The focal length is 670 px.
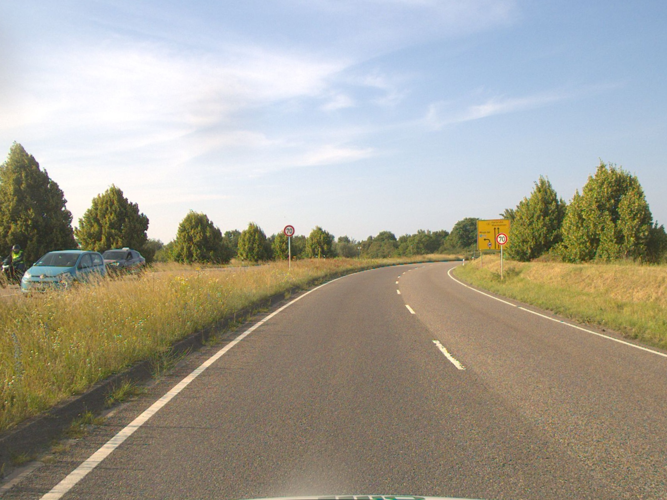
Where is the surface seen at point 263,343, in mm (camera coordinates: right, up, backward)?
(-1226, -1551, -11741)

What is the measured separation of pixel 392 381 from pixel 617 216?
2714 cm

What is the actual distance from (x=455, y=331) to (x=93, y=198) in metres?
59.8

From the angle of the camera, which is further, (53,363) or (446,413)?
(53,363)

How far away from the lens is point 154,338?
32.0 feet

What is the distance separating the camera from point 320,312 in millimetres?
18064

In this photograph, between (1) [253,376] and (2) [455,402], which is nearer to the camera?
(2) [455,402]

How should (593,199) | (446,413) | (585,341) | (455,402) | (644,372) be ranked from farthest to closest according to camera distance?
(593,199), (585,341), (644,372), (455,402), (446,413)

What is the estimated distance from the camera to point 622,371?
9445 mm

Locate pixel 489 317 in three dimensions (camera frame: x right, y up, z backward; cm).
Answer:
(401, -166, -1734)

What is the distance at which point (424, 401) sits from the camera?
725cm

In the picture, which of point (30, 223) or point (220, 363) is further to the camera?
point (30, 223)

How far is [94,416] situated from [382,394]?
9.93ft

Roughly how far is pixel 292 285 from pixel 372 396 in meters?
20.7

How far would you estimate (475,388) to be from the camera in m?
7.91

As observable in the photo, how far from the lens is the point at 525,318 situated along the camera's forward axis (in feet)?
56.2

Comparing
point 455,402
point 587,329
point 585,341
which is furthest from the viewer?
point 587,329

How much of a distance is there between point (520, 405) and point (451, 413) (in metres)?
0.91

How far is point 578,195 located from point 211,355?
27.1 meters

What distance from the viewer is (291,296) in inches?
937

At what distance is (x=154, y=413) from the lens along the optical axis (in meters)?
6.54

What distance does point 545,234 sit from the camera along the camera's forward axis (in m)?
46.6

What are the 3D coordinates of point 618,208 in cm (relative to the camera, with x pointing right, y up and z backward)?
(1336, 184, -3153)
